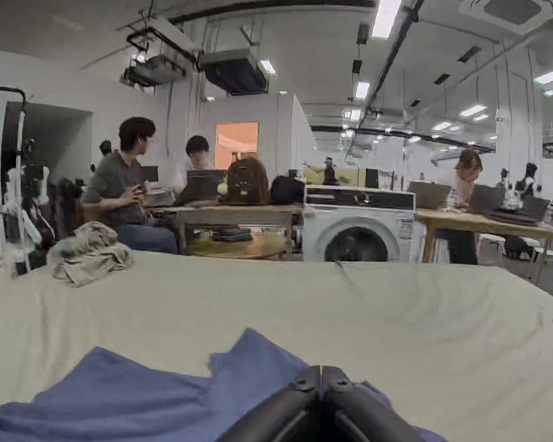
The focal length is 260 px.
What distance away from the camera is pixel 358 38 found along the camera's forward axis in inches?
227.93

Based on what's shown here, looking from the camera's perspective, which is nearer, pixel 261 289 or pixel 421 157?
pixel 261 289

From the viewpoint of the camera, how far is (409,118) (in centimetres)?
732.6

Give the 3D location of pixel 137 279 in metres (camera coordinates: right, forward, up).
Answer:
(-0.445, 0.741, -0.169)

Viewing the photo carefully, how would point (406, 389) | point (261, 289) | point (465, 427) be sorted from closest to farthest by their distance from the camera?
point (465, 427) < point (406, 389) < point (261, 289)

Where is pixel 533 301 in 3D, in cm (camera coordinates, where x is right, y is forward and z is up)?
(74.9, 47.7, -21.6)

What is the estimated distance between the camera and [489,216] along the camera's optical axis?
1.232 metres

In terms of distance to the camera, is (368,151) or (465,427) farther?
(368,151)

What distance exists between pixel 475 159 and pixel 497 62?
559.2 centimetres

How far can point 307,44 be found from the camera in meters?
6.336

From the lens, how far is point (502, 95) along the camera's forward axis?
422.9cm

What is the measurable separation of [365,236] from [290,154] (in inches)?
200.22

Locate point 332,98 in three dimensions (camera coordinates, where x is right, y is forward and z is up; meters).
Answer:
(1.579, 7.433, 3.846)

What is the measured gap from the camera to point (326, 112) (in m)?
7.647

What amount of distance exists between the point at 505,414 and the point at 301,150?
7.273 meters

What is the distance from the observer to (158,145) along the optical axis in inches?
221.37

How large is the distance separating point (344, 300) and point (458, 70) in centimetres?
889.2

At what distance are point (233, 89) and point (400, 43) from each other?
12.268ft

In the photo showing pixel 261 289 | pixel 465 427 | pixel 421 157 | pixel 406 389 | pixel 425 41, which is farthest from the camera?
pixel 421 157

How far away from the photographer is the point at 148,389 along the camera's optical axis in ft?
0.960

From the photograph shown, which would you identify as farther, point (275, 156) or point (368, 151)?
point (368, 151)

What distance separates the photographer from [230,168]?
4.649ft

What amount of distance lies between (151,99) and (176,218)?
511.8cm
